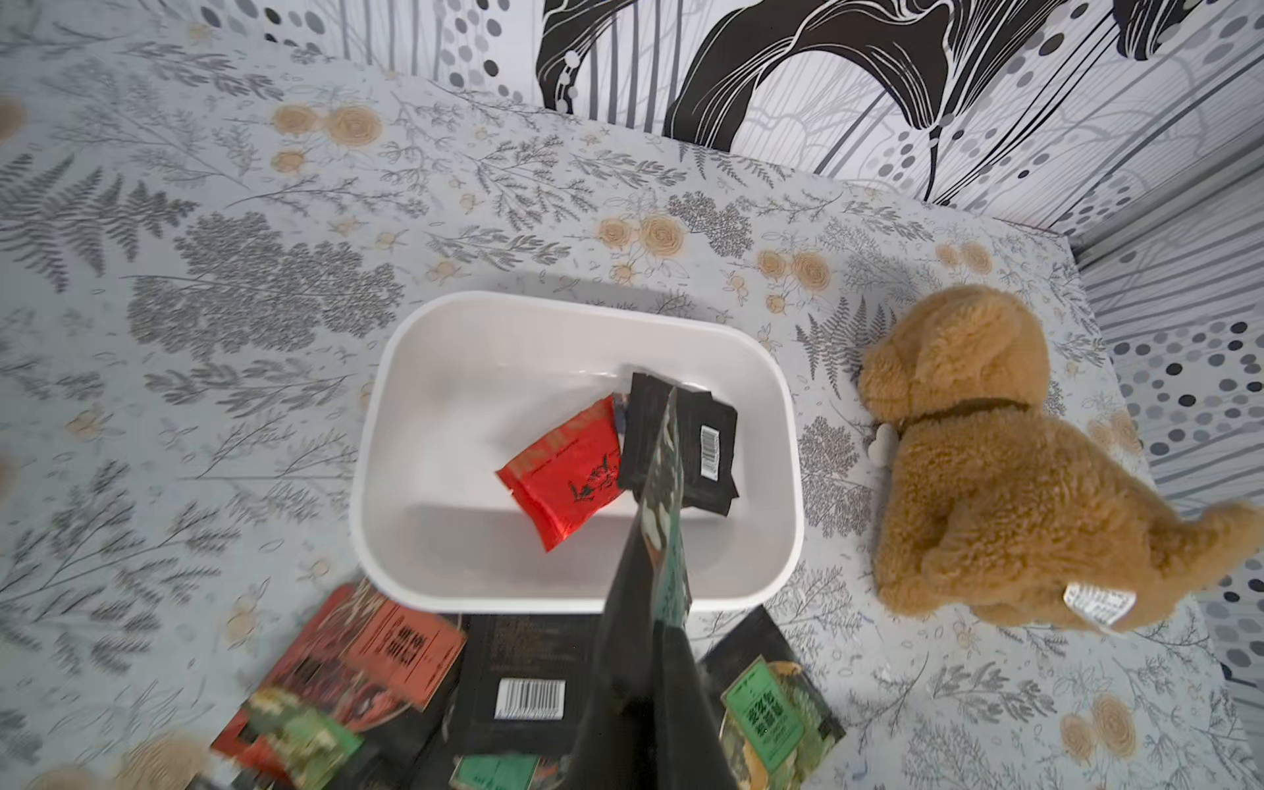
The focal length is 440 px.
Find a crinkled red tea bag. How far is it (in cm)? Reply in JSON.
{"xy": [567, 471], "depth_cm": 27.9}
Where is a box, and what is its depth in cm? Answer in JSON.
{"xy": [373, 438], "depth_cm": 22.2}
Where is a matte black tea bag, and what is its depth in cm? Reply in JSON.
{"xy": [711, 444], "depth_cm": 32.2}
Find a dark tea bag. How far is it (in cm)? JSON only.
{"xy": [659, 521], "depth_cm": 12.0}
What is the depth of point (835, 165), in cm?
46.9
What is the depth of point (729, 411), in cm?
33.8
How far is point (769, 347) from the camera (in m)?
0.381
